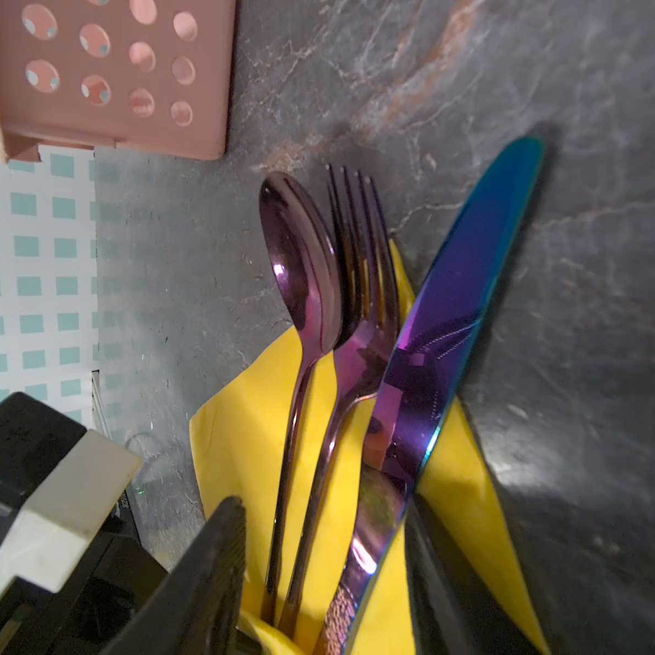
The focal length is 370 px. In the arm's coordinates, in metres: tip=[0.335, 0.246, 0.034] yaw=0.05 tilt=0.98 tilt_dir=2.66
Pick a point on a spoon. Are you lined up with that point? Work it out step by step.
Spoon: at (302, 266)
Going straight down, the gripper lands at: (367, 500)
Error right in the picture ≈ -0.011 m
Error up in the picture ≈ 0.063 m
Picture right, in the arm's axes = (cos(yaw), sin(yaw)) = (cos(0.05), sin(0.05)) = (0.999, 0.050)
Picture up, in the arm's axes = (-sin(yaw), cos(yaw)) = (-0.050, 0.999)
Move = error right * picture right + error up * picture up = -0.011 * (0.999, 0.050) + 0.063 * (-0.050, 0.999) = (-0.014, 0.062) m
Target = tip + move = (0.335, 0.246) + (-0.014, 0.062) = (0.321, 0.308) m
Length of the move = sqrt((-0.014)^2 + 0.062^2) = 0.064 m
Lined up (within 0.02 m)? 0.064 >= 0.02, so no
